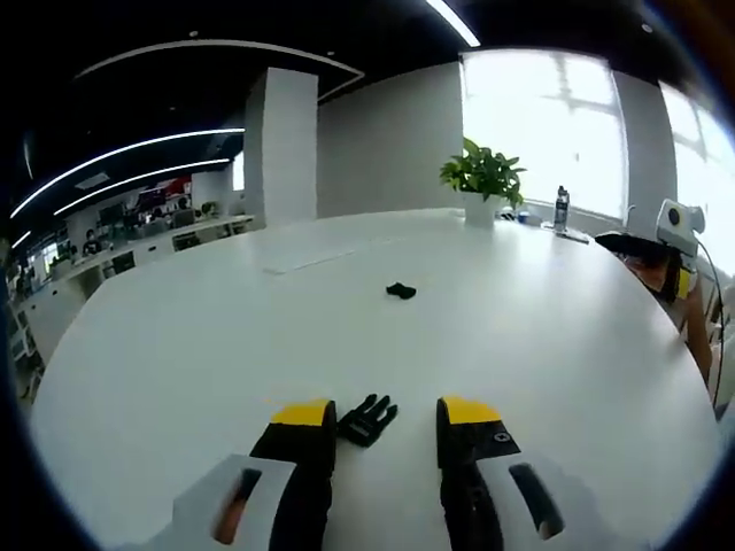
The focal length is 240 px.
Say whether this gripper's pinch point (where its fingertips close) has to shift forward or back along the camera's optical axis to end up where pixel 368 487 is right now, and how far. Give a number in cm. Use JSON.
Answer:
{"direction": "back", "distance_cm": 4.6}

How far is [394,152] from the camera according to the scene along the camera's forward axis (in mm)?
2502

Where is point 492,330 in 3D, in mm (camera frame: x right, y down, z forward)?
(98, 36, 192)

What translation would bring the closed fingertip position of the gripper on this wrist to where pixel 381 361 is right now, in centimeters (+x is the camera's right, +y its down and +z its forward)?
(0.5, -0.1, 3.8)

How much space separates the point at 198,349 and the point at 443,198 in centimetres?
256.9

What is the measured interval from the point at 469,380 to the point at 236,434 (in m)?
0.142

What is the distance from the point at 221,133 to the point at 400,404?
520.5cm

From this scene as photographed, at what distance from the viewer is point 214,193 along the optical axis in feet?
13.199

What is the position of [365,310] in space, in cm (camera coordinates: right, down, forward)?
(-1.2, 2.1, 23.0)

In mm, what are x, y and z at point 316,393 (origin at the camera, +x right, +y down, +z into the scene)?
(-37, 63, 133)

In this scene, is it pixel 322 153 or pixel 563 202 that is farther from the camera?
pixel 322 153

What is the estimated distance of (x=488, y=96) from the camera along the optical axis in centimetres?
172.6

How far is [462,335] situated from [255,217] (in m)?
3.142

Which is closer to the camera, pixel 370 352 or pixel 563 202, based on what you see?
pixel 370 352

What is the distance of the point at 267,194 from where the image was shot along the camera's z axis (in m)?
2.506

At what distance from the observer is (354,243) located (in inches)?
19.64

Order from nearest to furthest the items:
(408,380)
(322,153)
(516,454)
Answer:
(516,454)
(408,380)
(322,153)

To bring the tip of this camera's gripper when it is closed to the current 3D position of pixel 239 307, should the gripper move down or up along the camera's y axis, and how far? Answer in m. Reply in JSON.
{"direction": "up", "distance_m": 0.030}

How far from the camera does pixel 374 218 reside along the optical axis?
2.959ft

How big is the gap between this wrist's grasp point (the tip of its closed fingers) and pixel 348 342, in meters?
0.062

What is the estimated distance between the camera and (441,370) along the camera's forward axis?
0.495 feet

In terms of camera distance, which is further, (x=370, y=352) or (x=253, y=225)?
(x=253, y=225)

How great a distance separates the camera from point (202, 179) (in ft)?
12.347

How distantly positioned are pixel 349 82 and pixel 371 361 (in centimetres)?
345.6

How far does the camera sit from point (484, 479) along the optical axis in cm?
5.0

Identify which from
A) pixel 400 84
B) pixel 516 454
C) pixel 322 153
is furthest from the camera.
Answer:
pixel 322 153

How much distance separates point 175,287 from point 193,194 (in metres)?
5.275
